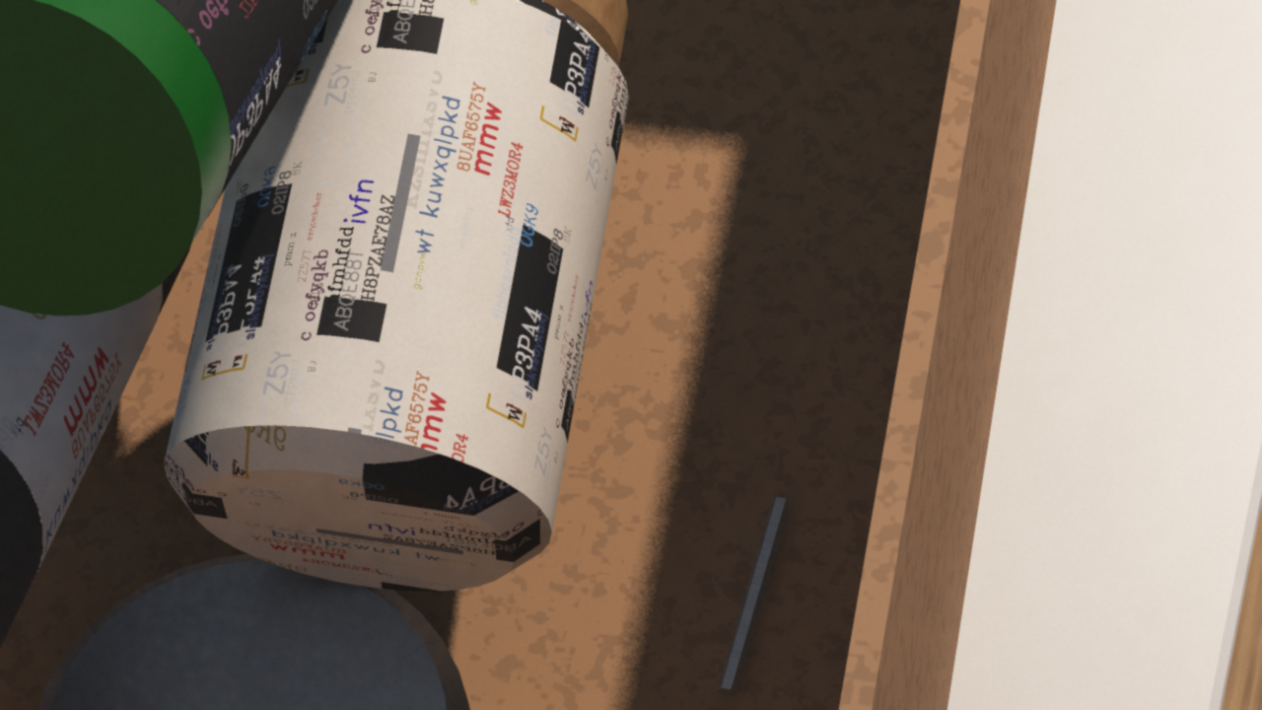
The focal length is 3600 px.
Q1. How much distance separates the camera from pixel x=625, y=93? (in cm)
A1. 69.5

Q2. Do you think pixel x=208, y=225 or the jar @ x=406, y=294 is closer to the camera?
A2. jar @ x=406, y=294

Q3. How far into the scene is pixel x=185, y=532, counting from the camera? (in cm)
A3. 74.4

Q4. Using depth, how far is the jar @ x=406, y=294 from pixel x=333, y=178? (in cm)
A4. 2.7

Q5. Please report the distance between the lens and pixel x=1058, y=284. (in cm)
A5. 76.6

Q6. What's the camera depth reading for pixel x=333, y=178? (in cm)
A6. 65.5

